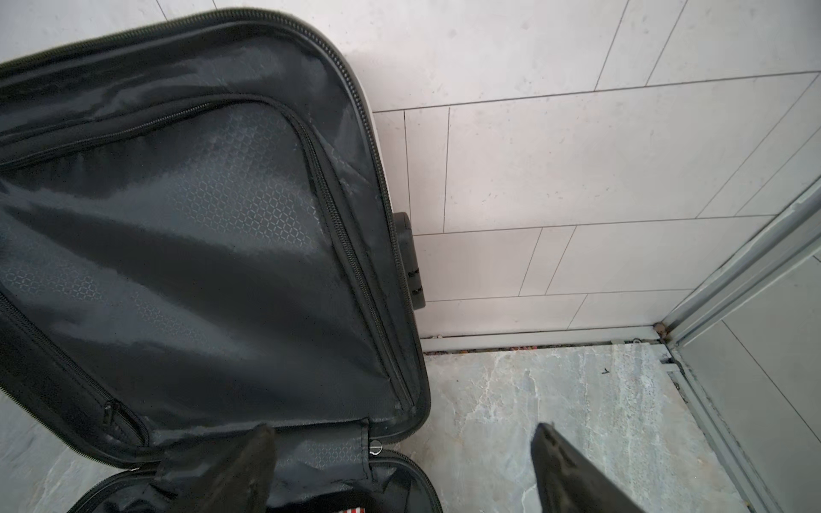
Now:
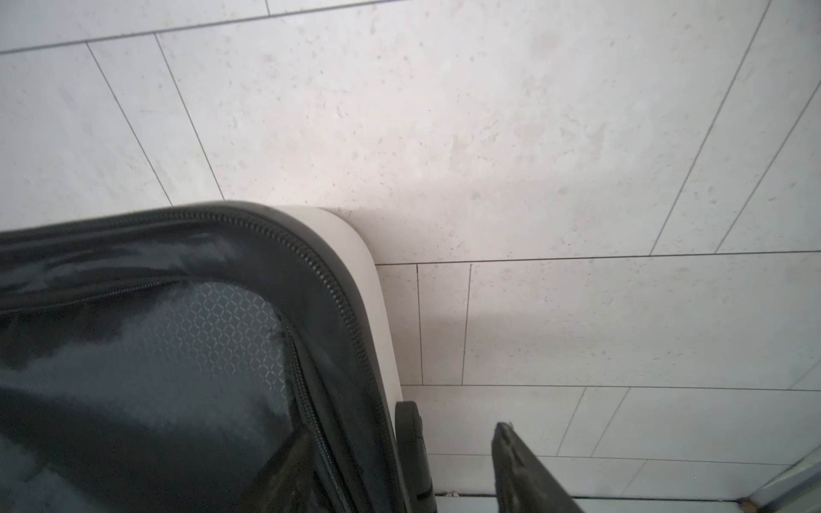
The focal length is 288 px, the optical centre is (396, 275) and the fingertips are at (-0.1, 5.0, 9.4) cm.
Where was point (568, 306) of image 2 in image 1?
[529, 147]
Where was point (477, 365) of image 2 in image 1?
[455, 212]
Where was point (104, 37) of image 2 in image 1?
out of view
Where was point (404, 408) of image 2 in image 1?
[397, 217]
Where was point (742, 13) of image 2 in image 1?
out of view
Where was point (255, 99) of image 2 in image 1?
out of view
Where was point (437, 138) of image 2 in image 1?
out of view
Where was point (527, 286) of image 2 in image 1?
[496, 128]
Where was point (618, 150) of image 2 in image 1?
out of view
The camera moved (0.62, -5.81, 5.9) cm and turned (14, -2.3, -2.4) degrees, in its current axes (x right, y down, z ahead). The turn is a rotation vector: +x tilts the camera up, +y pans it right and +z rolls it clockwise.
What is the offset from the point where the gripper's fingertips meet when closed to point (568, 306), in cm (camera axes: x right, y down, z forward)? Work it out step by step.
Match in image 1: (529, 147)
Lens distortion: small, but non-square pixels can throw off triangulation
Depth by eye ≈ 21.0 cm
Right of the camera ≈ 12.7 cm
Down from the camera ≈ 2.1 cm
From the fingertips = (right, down, depth) - fingertips = (12.7, 2.1, 21.0) - (-0.1, 5.0, 9.4) = (12.8, -2.9, 11.6) cm
Between the fingers? no
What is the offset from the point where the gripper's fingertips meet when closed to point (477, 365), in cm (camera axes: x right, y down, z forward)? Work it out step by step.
Match in image 1: (455, 212)
Lens distortion: small, but non-square pixels can throw off triangulation
Depth by eye ≈ 25.2 cm
Right of the camera ≈ 7.1 cm
Down from the camera ≈ 7.4 cm
From the fingertips = (right, down, depth) - fingertips = (7.1, 7.4, 25.2) - (-0.1, 5.0, 9.4) = (7.2, 2.4, 15.8) cm
Between the fingers? no
